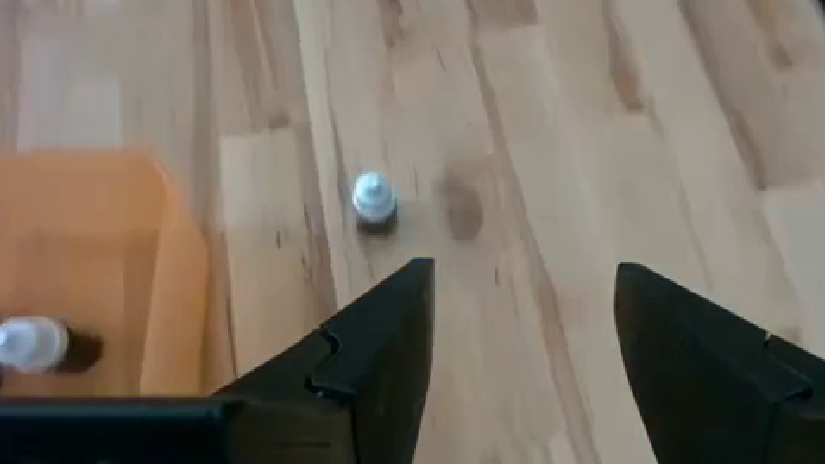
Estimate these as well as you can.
Query: If I'm looking through this camera, how far away is the orange tray at <64, 237>?
Result: The orange tray at <64, 237> sits about 9.5 inches away.
Query: Determine if the end effector, advanced 4.4 inches along its pointing direction, would still be short of the white cap at <26, 340>.
Result: no
Query: Does reaching the white cap at <26, 340> mean moving the hand left or right?
Result: Left, as far as I can tell.
Query: How far must the arm move sideways so the gripper is aligned with the orange tray at <64, 237>?
Result: Roughly 7.6 inches left.
